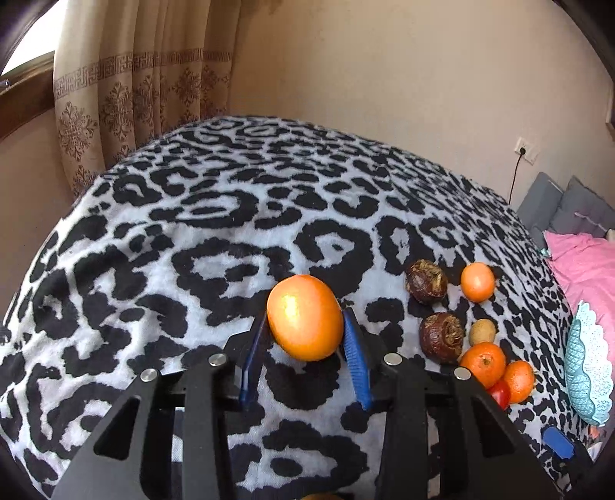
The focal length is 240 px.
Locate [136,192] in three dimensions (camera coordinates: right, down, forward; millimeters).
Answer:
(-165, -61, 184)

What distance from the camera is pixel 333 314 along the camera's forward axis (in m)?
0.105

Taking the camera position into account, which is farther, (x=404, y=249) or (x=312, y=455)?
(x=404, y=249)

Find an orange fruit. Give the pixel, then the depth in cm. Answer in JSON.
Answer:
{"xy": [305, 317], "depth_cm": 10.1}

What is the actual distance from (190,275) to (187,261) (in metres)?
0.013

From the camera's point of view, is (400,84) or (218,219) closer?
(218,219)

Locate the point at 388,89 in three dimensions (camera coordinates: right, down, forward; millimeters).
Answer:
(360, -706, 794)

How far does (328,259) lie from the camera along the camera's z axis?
7.48 inches

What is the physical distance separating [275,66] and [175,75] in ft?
1.554

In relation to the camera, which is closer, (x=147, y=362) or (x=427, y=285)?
(x=147, y=362)

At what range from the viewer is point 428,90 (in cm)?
74.7

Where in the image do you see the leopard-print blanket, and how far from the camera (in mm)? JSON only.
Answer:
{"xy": [192, 215], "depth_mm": 185}

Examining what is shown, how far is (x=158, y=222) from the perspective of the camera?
0.517ft

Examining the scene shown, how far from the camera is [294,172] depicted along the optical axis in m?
0.268

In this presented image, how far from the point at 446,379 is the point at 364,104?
108.4 cm

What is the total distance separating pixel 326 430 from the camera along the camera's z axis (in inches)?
4.14

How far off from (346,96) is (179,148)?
34.80 inches

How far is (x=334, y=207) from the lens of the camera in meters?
0.230

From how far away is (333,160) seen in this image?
1.018 ft
